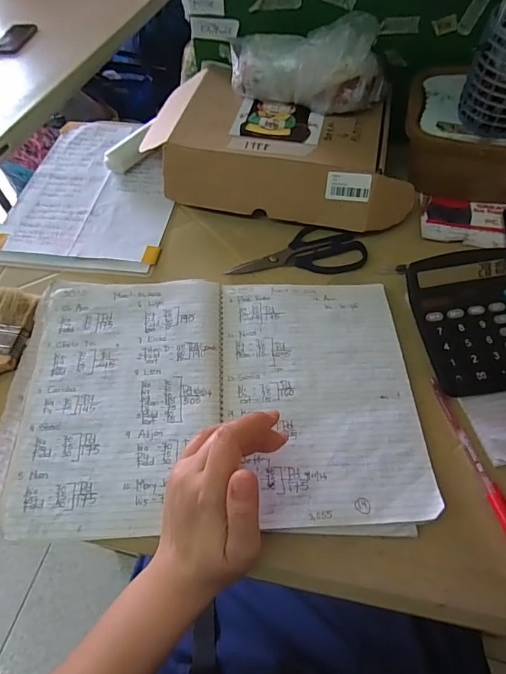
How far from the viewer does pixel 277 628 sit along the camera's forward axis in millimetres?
484

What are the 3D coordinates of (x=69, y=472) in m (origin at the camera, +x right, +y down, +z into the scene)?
(-0.159, 0.118, 0.375)

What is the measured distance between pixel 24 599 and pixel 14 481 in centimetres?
77.0

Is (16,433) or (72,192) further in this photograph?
(72,192)

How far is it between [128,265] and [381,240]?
1.006 ft

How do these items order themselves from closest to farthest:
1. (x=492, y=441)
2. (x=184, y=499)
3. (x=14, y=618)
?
(x=184, y=499) → (x=492, y=441) → (x=14, y=618)

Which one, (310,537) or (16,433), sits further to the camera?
(16,433)

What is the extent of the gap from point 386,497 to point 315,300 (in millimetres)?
209

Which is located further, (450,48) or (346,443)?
(450,48)

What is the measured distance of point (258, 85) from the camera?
1.815ft

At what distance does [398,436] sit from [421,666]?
251mm

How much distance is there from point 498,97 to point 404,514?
430 millimetres

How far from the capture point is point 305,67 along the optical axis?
0.51 m

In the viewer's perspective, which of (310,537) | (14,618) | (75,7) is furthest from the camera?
(75,7)

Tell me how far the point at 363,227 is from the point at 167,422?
0.32m

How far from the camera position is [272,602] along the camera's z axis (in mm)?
500

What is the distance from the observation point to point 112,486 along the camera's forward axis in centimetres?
36.6

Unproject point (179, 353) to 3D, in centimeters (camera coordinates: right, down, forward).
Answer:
(-7.2, 1.7, 42.4)

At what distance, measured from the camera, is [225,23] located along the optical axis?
1.911 feet

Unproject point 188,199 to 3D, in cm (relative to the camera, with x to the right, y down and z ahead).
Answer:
(-8.3, -17.5, 55.0)

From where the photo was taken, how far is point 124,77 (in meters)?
1.67

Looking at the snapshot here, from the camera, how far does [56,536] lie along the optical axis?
0.35 metres

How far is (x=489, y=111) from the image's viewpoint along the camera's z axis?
47.0 centimetres
